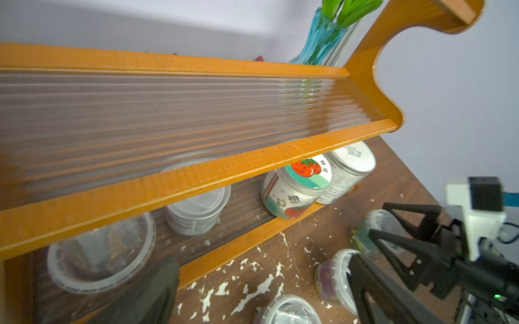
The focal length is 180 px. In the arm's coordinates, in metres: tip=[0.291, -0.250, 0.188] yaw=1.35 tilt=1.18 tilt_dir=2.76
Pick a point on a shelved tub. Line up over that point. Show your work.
Shelved tub: pixel (100, 252)
Spot straight below the gripper: (211, 294)
Gap right in the picture ≈ -0.105 m
Gap up in the picture ≈ 0.019 m
Picture right, in the arm's axes = (cos(yaw), sin(yaw)) = (cos(1.35), sin(1.35)) = (0.219, 0.976)
Picture up, in the arm's axes = (-sin(yaw), cos(yaw)) = (-0.976, 0.219)
Move = gap right × picture right + gap up × picture up = -0.105 × (0.219, 0.976) + 0.019 × (-0.976, 0.219) = (-0.042, -0.098) m
New position = tip + move = (0.291, -0.250) + (-0.042, -0.098) = (0.249, -0.348) m
Length of the move = √((-0.042)² + (-0.098)²) = 0.107 m
Already lined up (within 0.02 m)? 0.107 ≥ 0.02, so no
